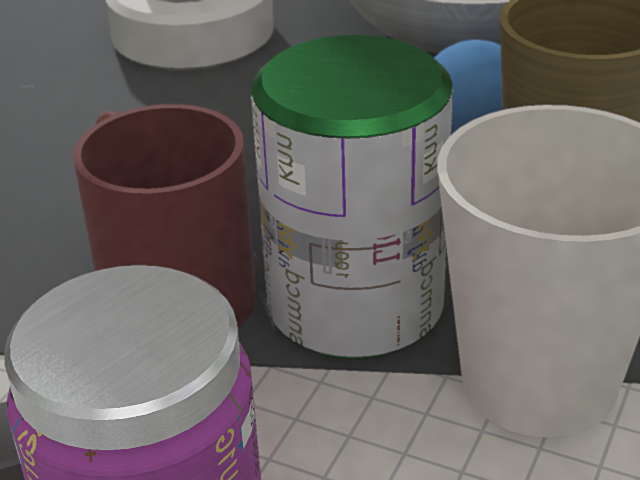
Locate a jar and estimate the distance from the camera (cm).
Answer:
[131,381], 29.6 cm

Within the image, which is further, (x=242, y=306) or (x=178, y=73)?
(x=178, y=73)

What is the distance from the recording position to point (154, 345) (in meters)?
0.31

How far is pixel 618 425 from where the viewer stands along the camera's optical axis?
0.42 meters

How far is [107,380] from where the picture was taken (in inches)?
11.69

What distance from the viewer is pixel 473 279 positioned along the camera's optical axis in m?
0.38

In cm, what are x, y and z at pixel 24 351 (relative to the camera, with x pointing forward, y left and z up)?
(30.7, 8.1, -3.0)

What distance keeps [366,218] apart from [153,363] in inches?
5.01

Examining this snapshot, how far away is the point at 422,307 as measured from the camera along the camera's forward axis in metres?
0.44

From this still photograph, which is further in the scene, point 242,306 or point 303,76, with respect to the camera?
point 242,306

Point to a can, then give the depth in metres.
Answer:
(352,192), 0.399 metres

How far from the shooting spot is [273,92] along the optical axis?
15.89 inches

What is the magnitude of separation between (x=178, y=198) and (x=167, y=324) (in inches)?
4.31

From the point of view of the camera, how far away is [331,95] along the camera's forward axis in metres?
0.40

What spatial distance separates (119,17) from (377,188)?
30.6 cm

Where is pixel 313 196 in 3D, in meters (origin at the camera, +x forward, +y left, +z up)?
(0.403, 0.002, 0.016)

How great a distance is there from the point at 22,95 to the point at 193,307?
1.178 feet

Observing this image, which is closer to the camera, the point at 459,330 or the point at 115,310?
the point at 115,310

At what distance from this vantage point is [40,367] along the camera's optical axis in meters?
0.30
